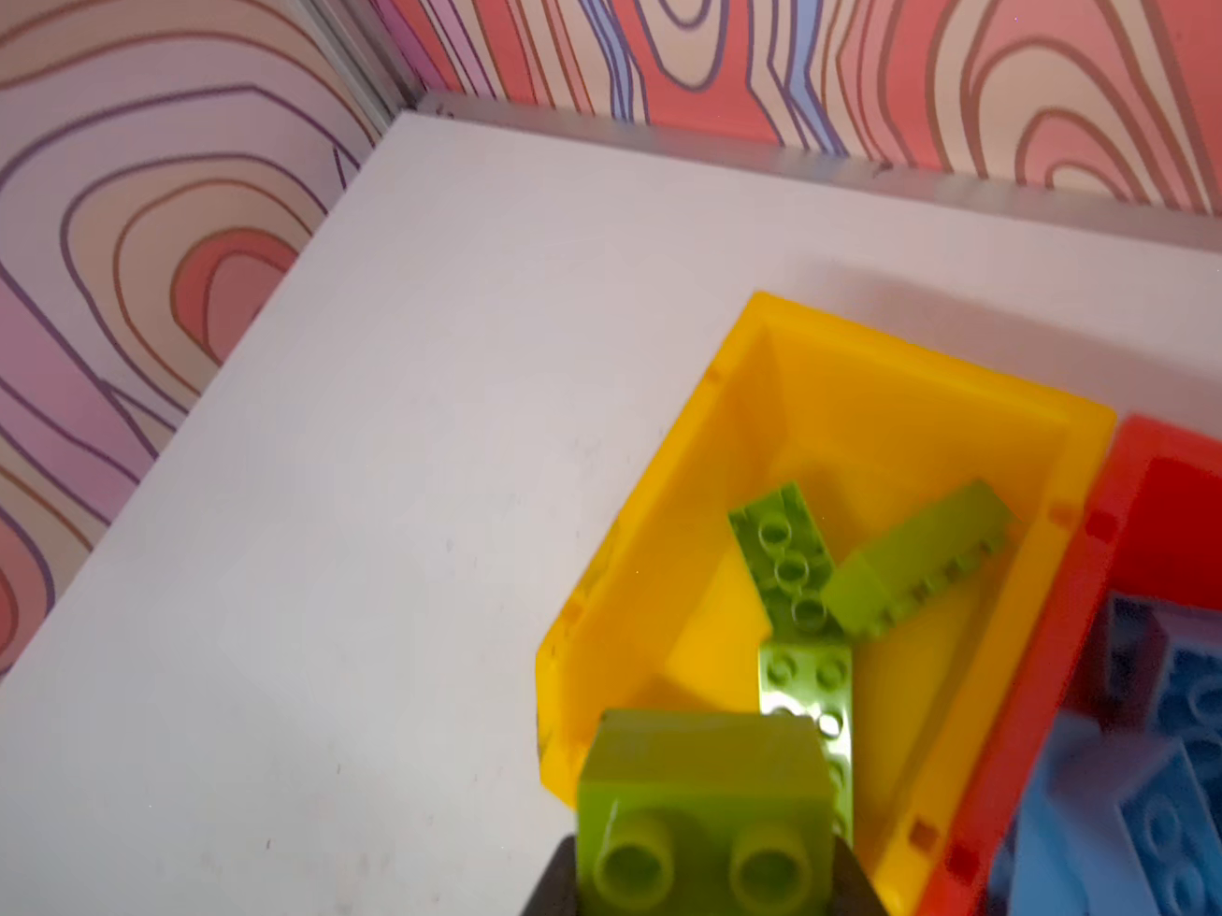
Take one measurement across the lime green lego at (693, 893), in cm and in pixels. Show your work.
True span ≈ 3.0 cm
Edge pixels: (579, 893), (829, 893)
Apparent span = 829 - 579 = 250 px
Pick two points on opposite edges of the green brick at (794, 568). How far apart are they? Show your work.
True span ≈ 3.0 cm
Edge pixels: (756, 583), (829, 555)
Apparent span = sqrt((829 - 756)^2 + (583 - 555)^2) = 78 px
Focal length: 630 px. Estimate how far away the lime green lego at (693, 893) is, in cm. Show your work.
Depth = focal length * true span / apparent span = 630 * 3.0 / 250 = 7.6 cm
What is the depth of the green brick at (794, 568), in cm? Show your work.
Depth = focal length * true span / apparent span = 630 * 3.0 / 78 = 24.2 cm
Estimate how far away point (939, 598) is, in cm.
24.5
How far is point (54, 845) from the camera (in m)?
0.314
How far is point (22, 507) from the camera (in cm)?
39.4
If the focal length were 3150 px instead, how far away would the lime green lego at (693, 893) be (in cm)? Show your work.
Depth = focal length * true span / apparent span = 3150 * 3.0 / 250 = 37.8 cm
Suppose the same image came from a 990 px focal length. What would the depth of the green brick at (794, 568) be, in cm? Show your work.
Depth = focal length * true span / apparent span = 990 * 3.0 / 78 = 38.1 cm
